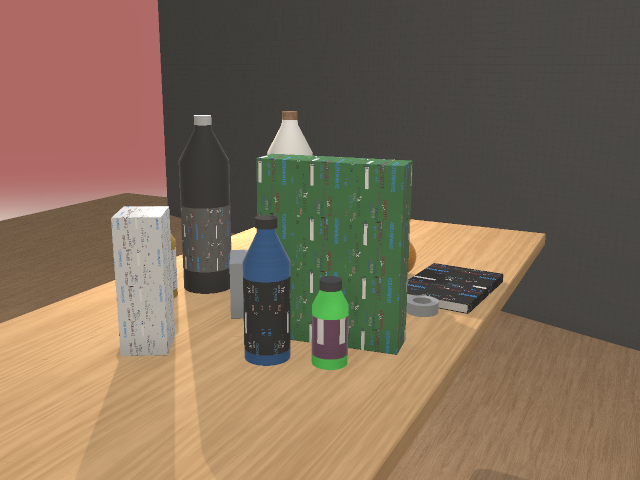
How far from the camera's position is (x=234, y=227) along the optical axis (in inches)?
213.05

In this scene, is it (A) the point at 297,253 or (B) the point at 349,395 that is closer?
(B) the point at 349,395

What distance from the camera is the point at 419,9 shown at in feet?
12.405

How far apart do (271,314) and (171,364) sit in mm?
155

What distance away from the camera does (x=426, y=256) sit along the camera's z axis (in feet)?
4.764

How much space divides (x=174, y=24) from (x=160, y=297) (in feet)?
16.708

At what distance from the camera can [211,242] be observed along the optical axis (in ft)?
3.863

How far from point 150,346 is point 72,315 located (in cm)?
22.8

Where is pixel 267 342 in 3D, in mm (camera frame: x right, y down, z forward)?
(-70, 137, 900)

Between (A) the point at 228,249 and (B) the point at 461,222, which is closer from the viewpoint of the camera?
(A) the point at 228,249

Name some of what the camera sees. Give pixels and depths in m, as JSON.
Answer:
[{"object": "box", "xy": [343, 239], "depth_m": 0.931}]

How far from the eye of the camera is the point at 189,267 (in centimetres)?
119.5

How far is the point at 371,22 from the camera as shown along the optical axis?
404.6cm

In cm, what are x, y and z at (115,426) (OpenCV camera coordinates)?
(-22.9, 20.9, 75.1)

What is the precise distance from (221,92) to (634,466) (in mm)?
3988

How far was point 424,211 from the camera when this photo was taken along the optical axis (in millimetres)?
3991

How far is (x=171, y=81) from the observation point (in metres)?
5.726
